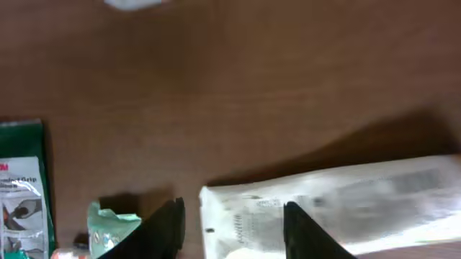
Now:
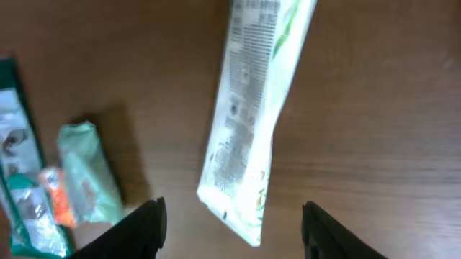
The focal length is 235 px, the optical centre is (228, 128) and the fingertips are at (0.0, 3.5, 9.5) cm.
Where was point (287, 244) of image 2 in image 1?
out of view
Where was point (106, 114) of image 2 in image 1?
[147, 196]
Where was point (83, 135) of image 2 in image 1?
[127, 223]
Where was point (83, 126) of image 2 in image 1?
[130, 217]
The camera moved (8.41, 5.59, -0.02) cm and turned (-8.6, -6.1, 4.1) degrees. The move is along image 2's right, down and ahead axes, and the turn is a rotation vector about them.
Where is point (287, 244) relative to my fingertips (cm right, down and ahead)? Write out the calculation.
Match in image 1: out of view, so can't triangulate
Depth ≈ 21.3 cm
Right of the camera = (x - centre x) · depth / focal length = (287 - 228) · 21.3 / 235 = 5.3 cm
Down from the camera = (y - centre y) · depth / focal length = (244 - 128) · 21.3 / 235 = 10.5 cm
Offset = (right, down, depth) - fingertips = (5.3, 10.5, 21.3) - (0.0, 3.5, 9.5) = (5.3, 7.0, 11.8) cm
Would closing now pinch that exact spot? no
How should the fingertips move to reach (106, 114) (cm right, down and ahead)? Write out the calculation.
Match in image 1: (147, 196)
Lens distortion: small
Corrected for the turn = (147, 196) rotated by (8.6, 6.1, -4.1) degrees = (180, 162)
Shift in x = 180 - 106 = 74 px
Pixels from centre = 180 - 228 = -48 px
Depth = (focal length · move right - pixels from centre · move ahead) / shift = (235 · 8.41 - (-48) · (-0.02)) / 74 = (1976.35 - 0.96) / 74 = 1975.39 / 74 = 26.7 cm
Right of the camera ≈ -14.0 cm
Down from the camera ≈ -1.6 cm
Offset = (right, down, depth) - fingertips = (-14.0, -1.6, 26.7) - (0.0, 3.5, 9.5) = (-14.0, -5.1, 17.2) cm
Would closing now pinch that exact spot? no
